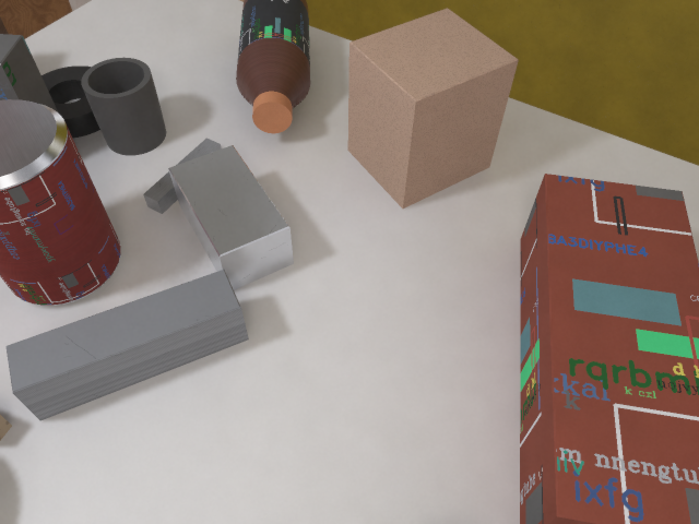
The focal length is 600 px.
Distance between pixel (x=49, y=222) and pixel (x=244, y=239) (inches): 4
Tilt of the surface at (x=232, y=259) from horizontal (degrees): 90
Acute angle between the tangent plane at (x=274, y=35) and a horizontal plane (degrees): 6
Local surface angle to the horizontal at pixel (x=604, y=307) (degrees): 0
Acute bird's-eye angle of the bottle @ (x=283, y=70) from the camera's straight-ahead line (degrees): 4
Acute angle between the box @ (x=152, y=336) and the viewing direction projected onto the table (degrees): 64
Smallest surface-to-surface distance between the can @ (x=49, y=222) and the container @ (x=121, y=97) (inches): 3
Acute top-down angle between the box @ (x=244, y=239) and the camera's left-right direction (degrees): 60
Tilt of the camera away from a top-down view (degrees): 38
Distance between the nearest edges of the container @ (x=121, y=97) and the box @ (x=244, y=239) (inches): 3
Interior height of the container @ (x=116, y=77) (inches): 2
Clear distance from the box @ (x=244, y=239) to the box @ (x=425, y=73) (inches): 4
